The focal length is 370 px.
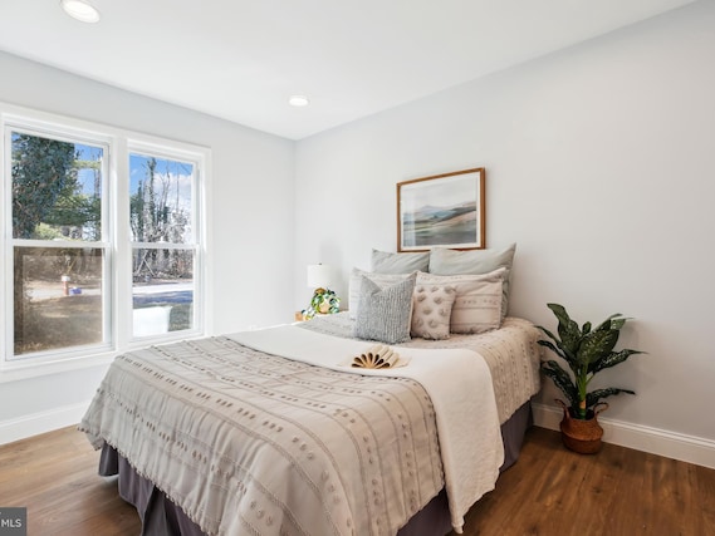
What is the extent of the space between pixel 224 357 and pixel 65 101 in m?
2.41

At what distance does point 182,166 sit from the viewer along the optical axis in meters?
3.54

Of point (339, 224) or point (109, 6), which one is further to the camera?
point (339, 224)

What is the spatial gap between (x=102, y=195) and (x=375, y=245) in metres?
2.41

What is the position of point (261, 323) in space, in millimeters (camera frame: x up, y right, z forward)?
(-617, -1069, 4101)

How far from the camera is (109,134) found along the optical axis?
2942mm

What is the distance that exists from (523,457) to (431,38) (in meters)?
2.68

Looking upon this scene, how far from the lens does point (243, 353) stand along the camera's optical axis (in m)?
1.99

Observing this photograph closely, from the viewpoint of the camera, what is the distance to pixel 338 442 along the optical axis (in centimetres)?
109

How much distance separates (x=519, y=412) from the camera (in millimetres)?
2398

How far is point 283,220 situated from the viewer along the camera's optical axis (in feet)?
14.2

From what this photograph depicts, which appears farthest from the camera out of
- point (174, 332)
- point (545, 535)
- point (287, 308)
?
point (287, 308)

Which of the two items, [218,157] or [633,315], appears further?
[218,157]

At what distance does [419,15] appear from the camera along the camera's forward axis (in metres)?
2.20

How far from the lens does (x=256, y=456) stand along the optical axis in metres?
1.07

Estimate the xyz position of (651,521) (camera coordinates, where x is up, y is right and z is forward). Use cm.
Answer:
(-114, 132, 173)

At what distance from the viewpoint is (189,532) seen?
132 centimetres

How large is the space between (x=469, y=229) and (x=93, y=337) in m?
3.19

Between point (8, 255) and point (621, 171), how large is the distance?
13.6ft

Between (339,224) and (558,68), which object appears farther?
(339,224)

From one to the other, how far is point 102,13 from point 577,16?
9.09 ft

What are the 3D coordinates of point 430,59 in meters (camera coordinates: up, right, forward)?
(1.49, 0.51, 2.69)

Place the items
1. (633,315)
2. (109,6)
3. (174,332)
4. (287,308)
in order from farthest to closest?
(287,308), (174,332), (633,315), (109,6)
